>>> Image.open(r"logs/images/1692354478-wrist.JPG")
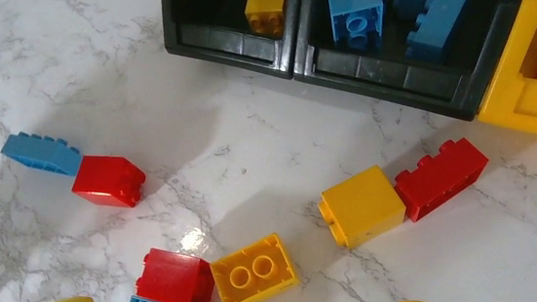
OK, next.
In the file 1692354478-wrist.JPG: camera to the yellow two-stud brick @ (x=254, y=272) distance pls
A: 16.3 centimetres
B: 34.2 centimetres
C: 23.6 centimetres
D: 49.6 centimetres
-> C: 23.6 centimetres
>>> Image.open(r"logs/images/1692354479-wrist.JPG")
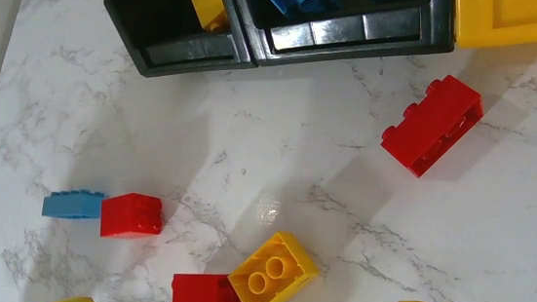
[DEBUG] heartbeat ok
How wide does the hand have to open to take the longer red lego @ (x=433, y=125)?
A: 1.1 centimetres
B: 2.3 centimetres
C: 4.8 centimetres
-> C: 4.8 centimetres
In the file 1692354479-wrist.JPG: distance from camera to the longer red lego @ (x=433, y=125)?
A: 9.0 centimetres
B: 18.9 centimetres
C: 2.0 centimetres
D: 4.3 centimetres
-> B: 18.9 centimetres
